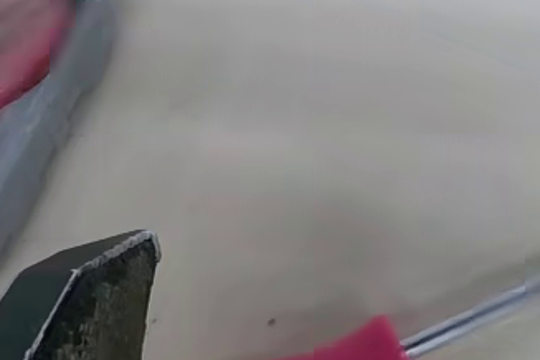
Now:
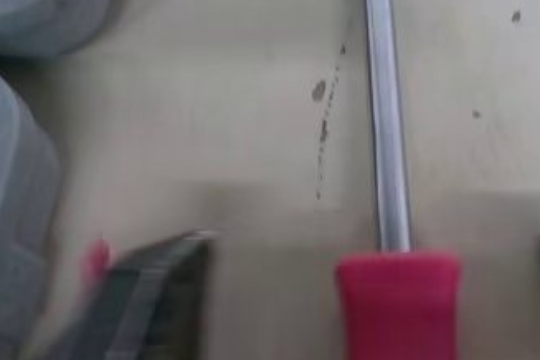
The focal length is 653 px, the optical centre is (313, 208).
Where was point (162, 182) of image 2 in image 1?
out of view
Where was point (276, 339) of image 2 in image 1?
out of view
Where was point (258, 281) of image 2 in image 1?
out of view
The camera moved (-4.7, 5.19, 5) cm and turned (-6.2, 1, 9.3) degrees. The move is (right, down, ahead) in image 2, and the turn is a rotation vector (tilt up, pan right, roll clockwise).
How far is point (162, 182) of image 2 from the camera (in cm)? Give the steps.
In image 1: out of view, so can't triangulate
Depth ≈ 11.4 cm
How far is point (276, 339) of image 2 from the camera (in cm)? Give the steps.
In image 1: out of view, so can't triangulate
Depth ≈ 10.2 cm
